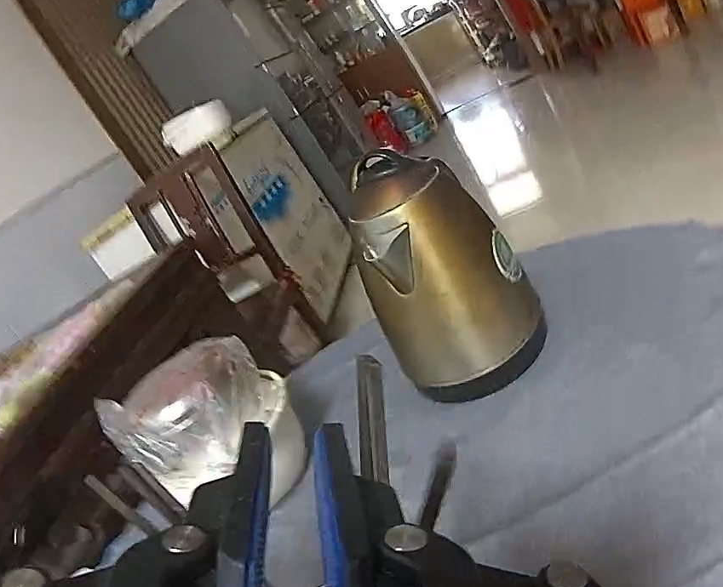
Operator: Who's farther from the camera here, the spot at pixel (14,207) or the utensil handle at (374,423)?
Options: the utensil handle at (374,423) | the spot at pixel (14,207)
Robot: the spot at pixel (14,207)
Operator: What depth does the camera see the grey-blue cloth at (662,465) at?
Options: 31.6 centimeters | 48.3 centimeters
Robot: 31.6 centimeters
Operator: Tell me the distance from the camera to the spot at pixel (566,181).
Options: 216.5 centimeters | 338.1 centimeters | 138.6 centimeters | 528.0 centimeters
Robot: 216.5 centimeters
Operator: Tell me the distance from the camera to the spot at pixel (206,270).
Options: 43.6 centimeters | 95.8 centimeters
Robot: 95.8 centimeters
